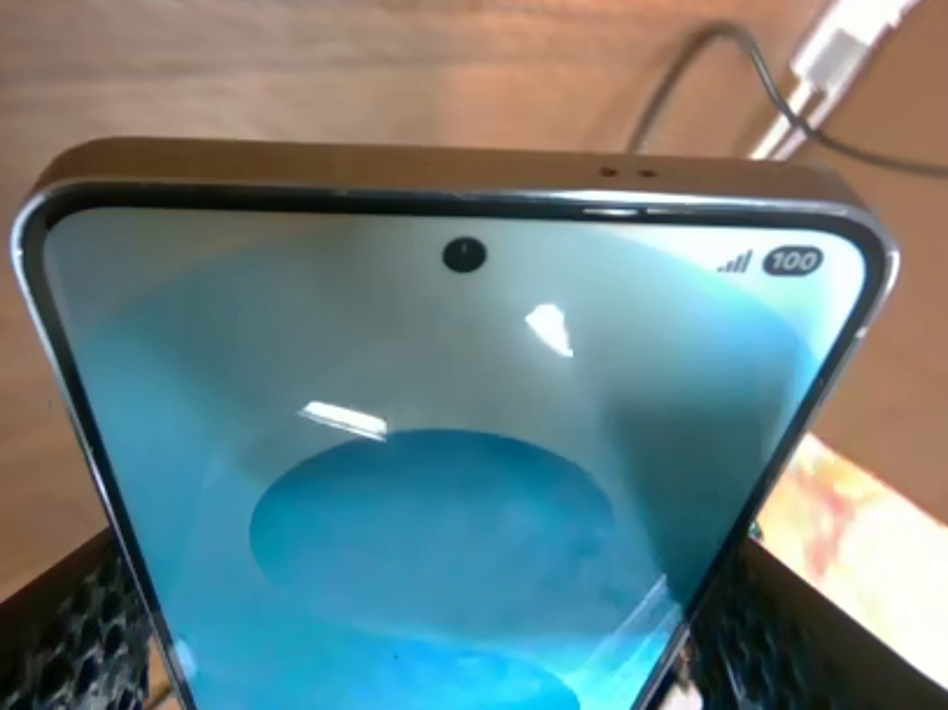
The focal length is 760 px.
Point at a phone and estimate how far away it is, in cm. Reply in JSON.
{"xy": [448, 371], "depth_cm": 6.9}
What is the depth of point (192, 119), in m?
0.109
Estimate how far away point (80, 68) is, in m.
0.090
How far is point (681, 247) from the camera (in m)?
0.062
